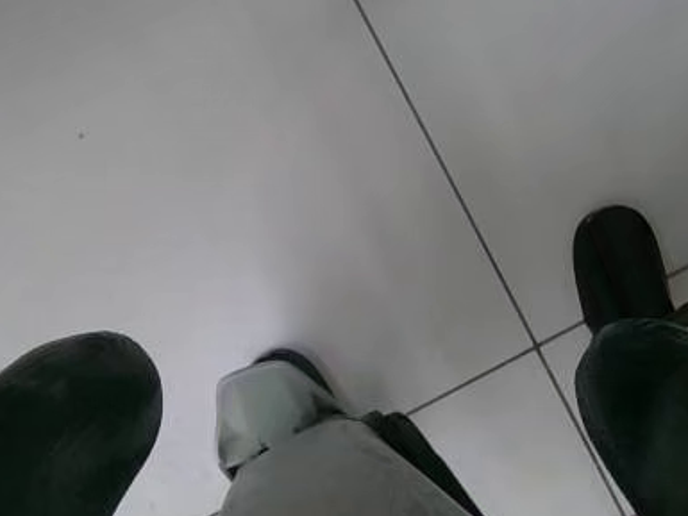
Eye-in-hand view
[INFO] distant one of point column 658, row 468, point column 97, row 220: point column 97, row 220
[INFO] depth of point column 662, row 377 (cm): 9
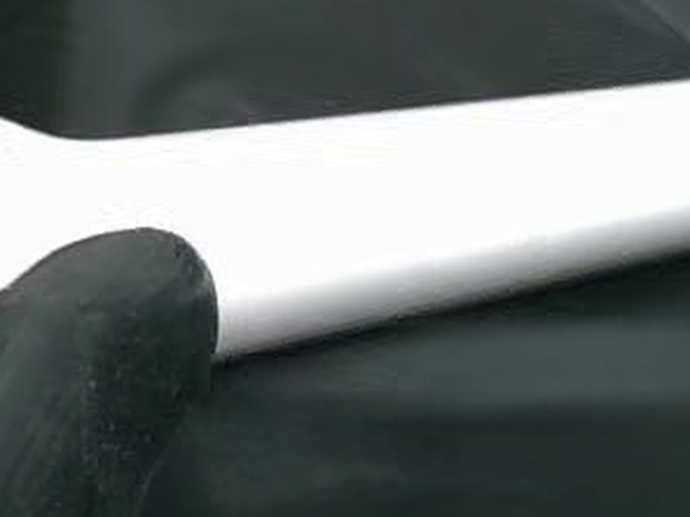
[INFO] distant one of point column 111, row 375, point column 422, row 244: point column 422, row 244
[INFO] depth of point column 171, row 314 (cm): 9
